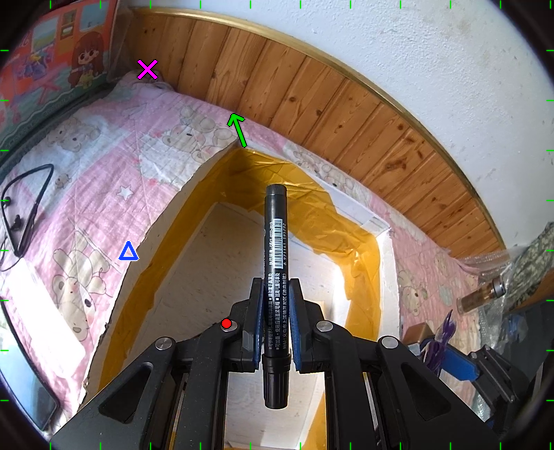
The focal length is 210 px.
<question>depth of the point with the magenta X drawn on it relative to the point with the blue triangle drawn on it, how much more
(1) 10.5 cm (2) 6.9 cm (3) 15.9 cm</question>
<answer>(3)</answer>
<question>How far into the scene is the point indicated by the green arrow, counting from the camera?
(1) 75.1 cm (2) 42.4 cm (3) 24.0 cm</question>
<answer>(2)</answer>
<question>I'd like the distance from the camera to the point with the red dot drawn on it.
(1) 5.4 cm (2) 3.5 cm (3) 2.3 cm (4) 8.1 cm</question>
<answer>(4)</answer>
